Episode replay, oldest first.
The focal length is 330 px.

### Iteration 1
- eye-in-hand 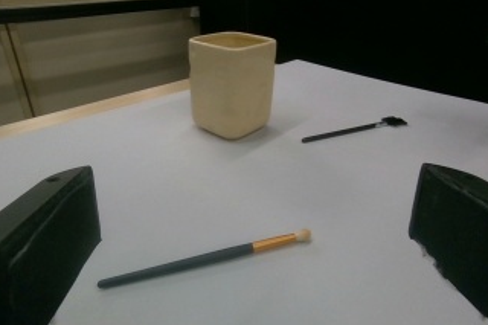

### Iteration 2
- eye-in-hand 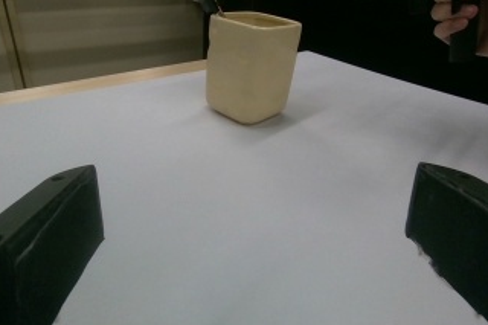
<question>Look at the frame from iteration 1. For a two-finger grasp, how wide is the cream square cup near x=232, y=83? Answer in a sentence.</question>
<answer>A grasp on the cream square cup near x=232, y=83 requires a jaw opening of about 0.098 m.</answer>
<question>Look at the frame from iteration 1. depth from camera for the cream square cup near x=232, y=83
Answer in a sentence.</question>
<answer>The cream square cup near x=232, y=83 is at a depth of 0.357 m.</answer>
